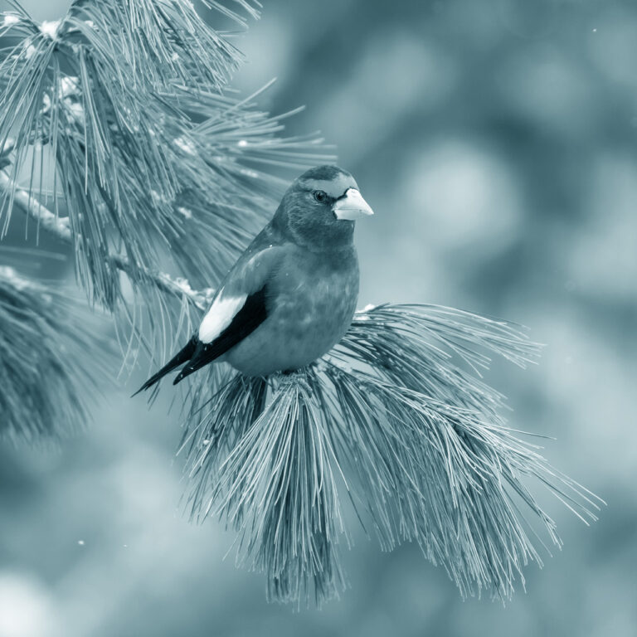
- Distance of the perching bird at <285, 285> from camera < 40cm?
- no
